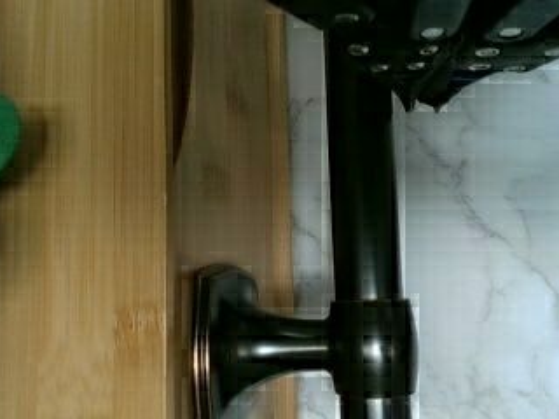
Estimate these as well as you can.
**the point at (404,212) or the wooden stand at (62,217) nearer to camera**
The wooden stand at (62,217).

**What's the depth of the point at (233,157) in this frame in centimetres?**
18 cm.

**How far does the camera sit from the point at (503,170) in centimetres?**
22 cm.

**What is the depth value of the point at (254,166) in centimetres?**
21 cm.

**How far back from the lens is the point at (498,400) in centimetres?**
22 cm.

